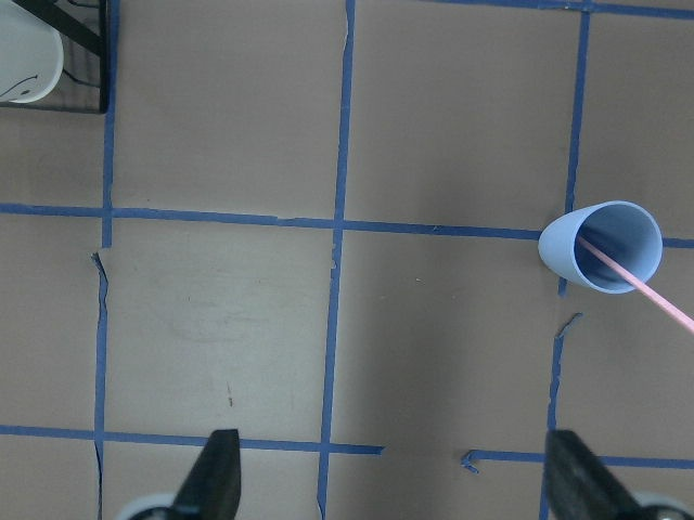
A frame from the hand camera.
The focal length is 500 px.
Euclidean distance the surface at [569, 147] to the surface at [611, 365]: 24 centimetres.
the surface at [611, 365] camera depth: 54 centimetres.
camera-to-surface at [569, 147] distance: 52 centimetres.
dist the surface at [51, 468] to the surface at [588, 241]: 62 centimetres.
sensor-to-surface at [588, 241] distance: 52 centimetres.
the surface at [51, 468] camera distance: 54 centimetres.
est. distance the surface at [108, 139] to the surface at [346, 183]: 25 centimetres.
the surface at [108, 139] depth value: 52 centimetres.
